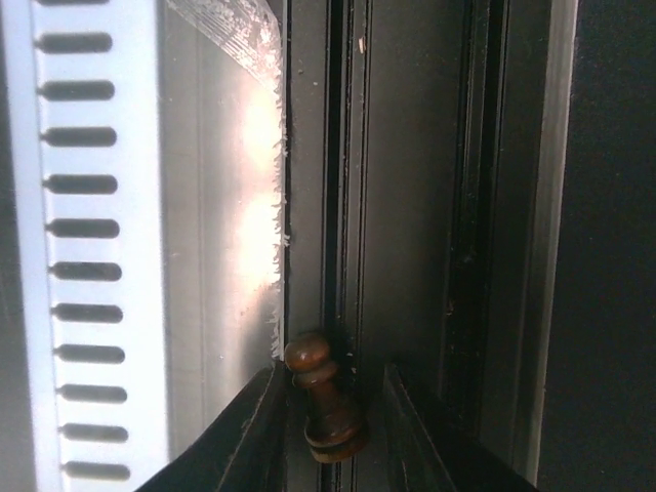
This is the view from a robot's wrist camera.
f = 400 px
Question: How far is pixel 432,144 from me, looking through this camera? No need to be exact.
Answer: Around 9 centimetres

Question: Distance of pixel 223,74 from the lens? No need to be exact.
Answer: Around 9 centimetres

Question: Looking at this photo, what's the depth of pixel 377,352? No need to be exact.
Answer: Around 10 centimetres

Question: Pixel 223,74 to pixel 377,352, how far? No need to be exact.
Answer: Around 7 centimetres

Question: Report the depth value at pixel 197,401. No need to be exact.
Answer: Around 10 centimetres

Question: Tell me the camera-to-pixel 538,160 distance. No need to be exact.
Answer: Around 9 centimetres

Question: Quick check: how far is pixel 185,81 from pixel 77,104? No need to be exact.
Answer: Around 3 centimetres

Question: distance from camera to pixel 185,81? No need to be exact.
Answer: Around 9 centimetres

